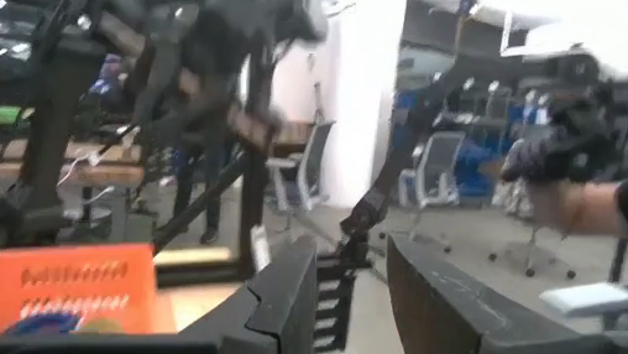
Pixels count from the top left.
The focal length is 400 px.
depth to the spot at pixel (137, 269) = 0.35 m
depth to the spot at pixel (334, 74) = 4.43 m
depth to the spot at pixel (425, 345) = 0.08 m
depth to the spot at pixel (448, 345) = 0.07 m
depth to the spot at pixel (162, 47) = 0.34 m
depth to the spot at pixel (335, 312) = 0.84 m
